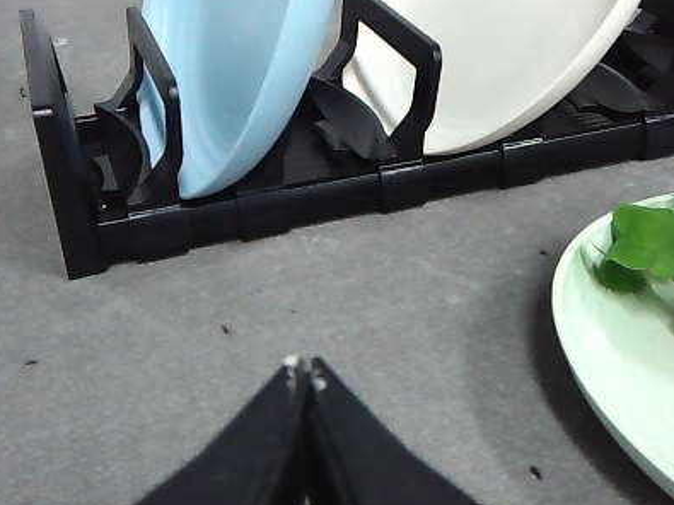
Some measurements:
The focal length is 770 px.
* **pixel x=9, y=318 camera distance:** 30.0 centimetres
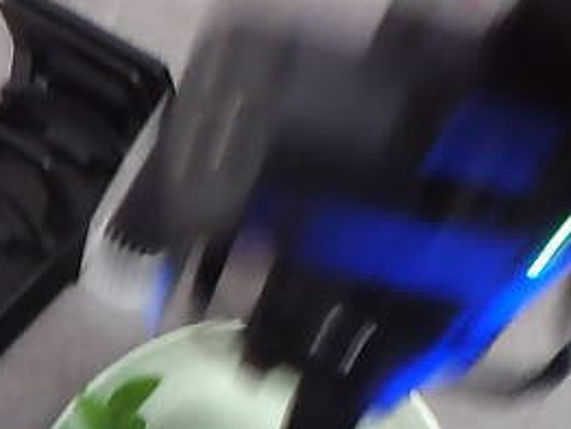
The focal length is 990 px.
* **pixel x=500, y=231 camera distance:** 24.1 centimetres
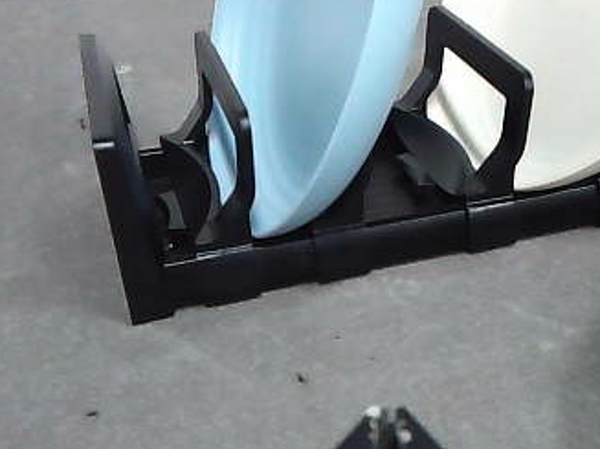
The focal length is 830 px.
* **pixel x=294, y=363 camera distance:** 30.6 centimetres
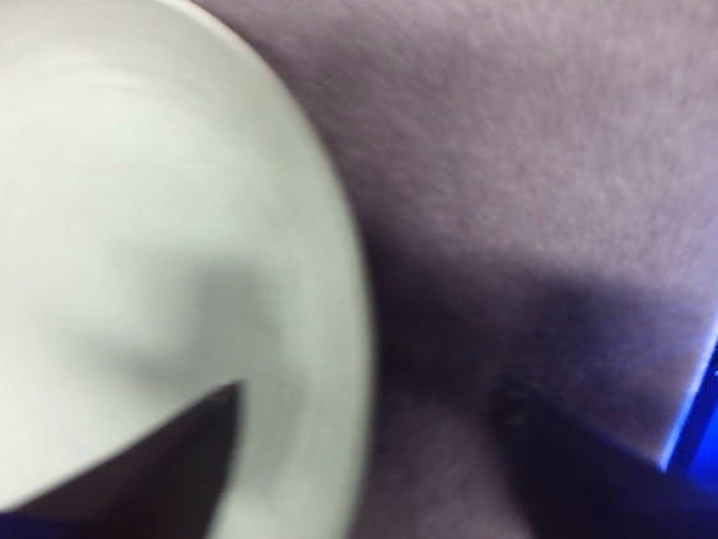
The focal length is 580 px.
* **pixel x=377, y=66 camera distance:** 15.2 centimetres
